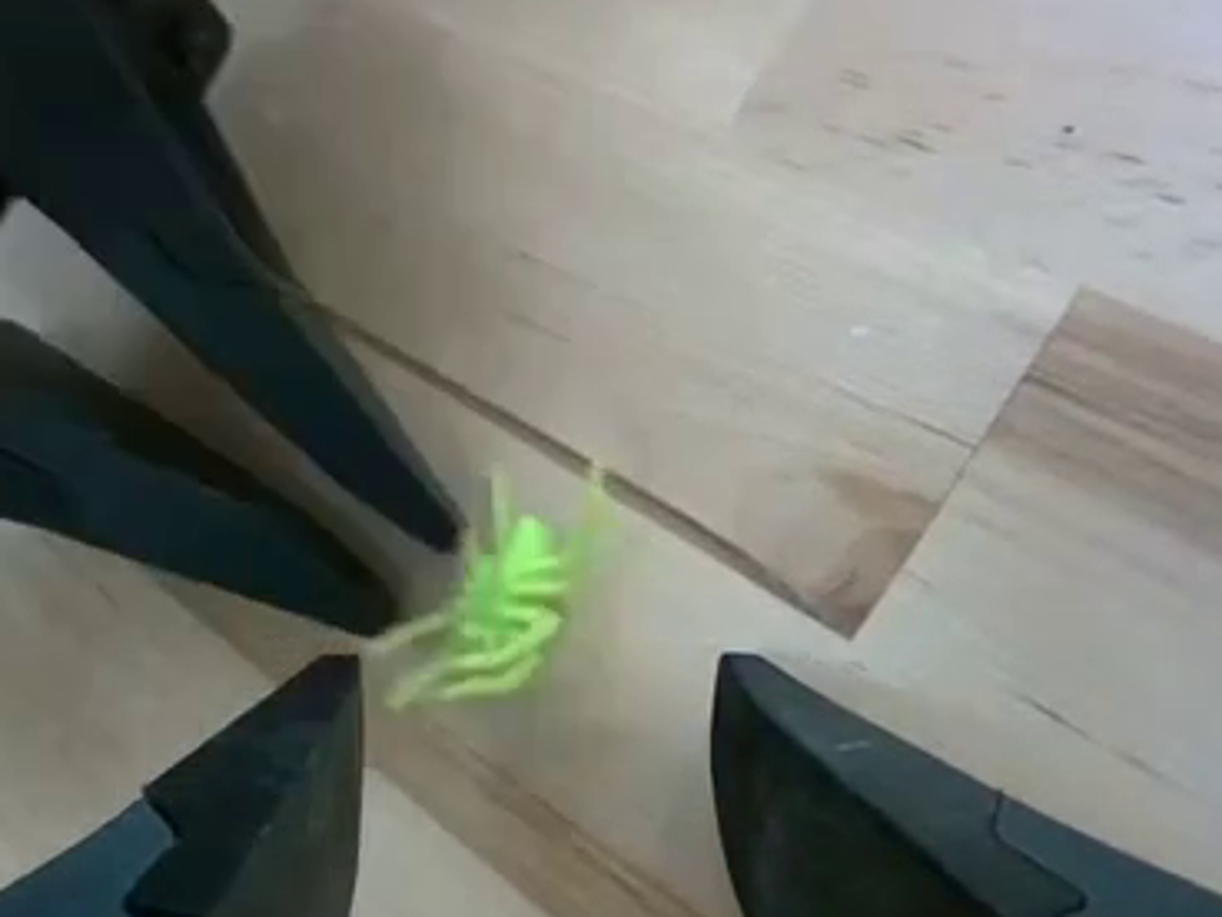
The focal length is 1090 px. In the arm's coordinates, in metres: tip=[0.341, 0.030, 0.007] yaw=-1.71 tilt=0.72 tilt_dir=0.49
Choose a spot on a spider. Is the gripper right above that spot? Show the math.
Spider: pixel (516, 593)
Going straight down, the gripper lands at: (617, 727)
Offset right in the picture ≈ -0.011 m
Offset up in the picture ≈ 0.016 m
Picture right, in the arm's axes = (cos(yaw), sin(yaw)) = (cos(-1.71), sin(-1.71)) = (-0.139, -0.990)
Picture up, in the arm's axes = (-sin(yaw), cos(yaw)) = (0.990, -0.139)
Move = offset right · picture right + offset up · picture up = -0.011 · (-0.139, -0.990) + 0.016 · (0.990, -0.139) = (0.017, 0.009) m
Target = tip + move = (0.341, 0.030) + (0.017, 0.009) = (0.358, 0.039) m
Length of the move = √(0.017² + 0.009²) = 0.019 m
Lined up (within 0.02 m)? 0.019 < 0.02, so yes
